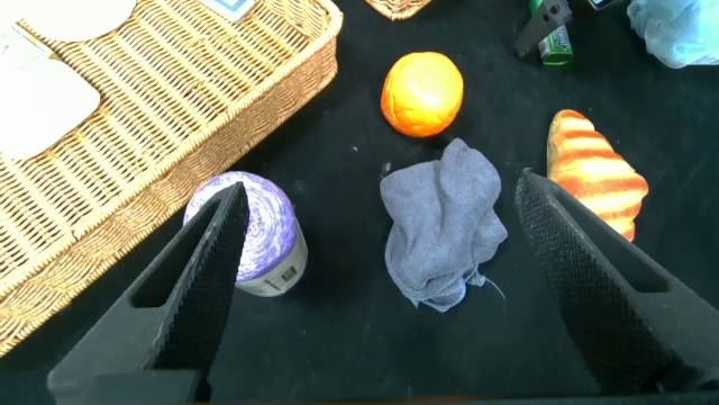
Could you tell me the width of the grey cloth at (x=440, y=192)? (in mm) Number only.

95

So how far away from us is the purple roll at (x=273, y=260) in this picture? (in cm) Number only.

19.8

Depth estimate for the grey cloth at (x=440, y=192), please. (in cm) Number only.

27.9

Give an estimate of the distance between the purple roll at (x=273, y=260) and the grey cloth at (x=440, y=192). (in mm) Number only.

143

